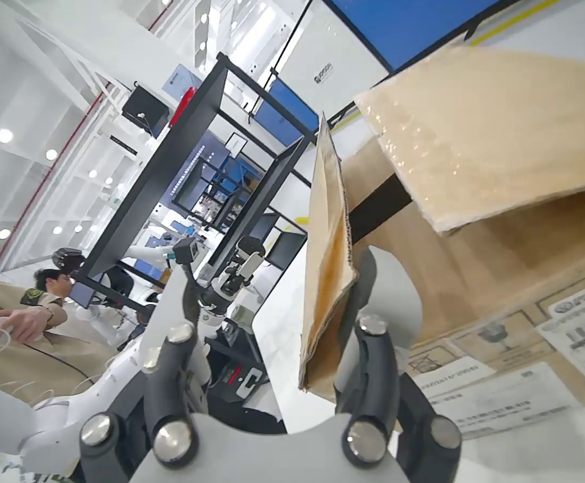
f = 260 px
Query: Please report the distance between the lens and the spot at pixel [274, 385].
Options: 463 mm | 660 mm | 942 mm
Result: 463 mm
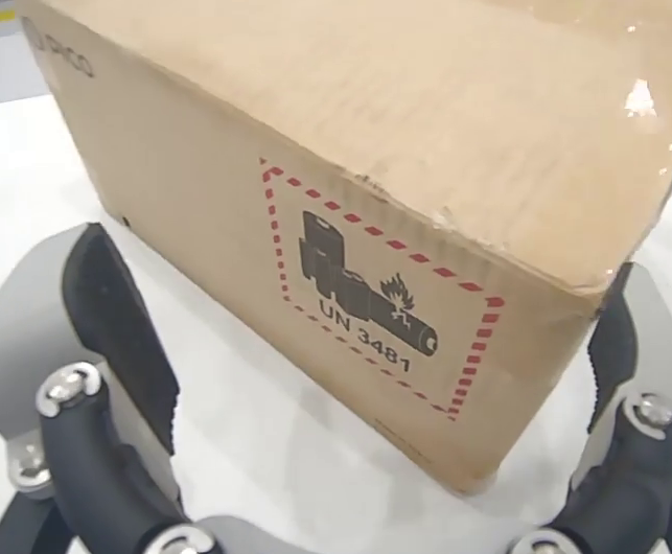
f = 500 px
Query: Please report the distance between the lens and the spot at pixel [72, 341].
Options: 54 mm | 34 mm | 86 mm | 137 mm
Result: 86 mm
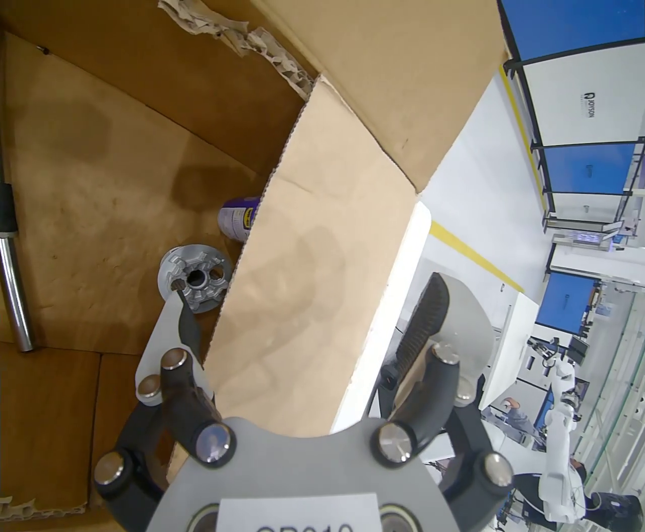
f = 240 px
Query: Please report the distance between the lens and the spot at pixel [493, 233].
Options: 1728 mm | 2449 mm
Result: 2449 mm
